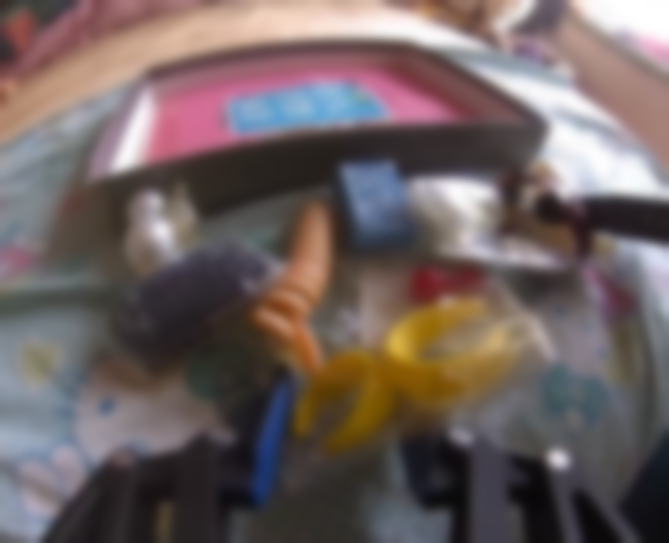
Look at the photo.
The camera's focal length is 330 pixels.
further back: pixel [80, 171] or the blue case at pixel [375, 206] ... pixel [80, 171]
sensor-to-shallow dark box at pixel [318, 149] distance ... 6.1 inches
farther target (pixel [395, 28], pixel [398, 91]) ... pixel [395, 28]
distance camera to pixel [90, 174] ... 5.0 inches
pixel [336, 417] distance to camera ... 3.7 inches
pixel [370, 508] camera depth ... 3.6 inches
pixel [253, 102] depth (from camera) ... 10.1 inches
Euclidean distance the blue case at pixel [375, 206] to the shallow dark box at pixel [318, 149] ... 1.7 inches
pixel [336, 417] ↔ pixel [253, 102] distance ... 10.3 inches
